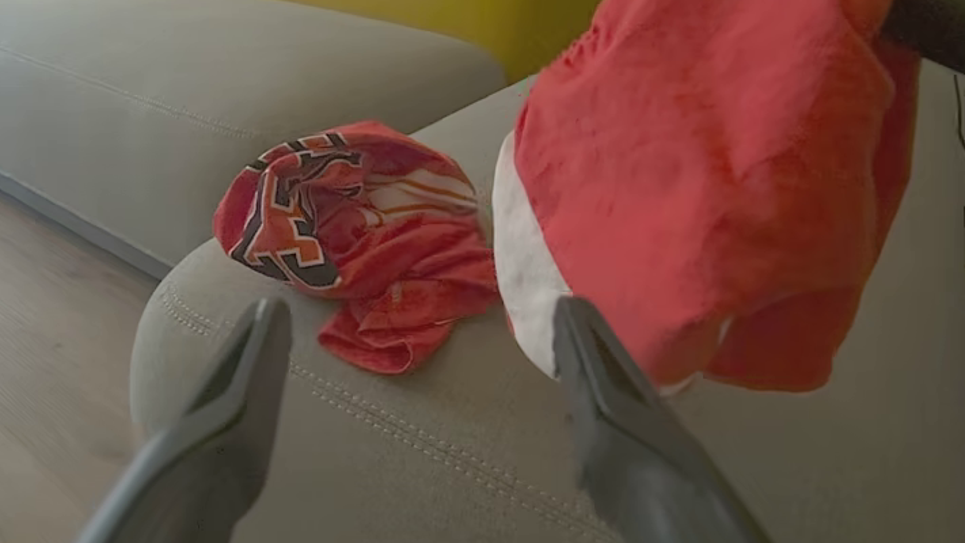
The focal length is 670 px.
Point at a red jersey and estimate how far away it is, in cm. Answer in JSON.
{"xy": [356, 231], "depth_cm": 44.0}
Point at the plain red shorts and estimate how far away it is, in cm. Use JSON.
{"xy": [729, 151], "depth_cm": 16.9}
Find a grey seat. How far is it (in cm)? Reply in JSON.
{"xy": [415, 504], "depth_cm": 37.9}
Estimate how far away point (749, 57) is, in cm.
17.7
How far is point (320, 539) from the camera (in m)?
0.431
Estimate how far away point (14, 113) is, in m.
1.084
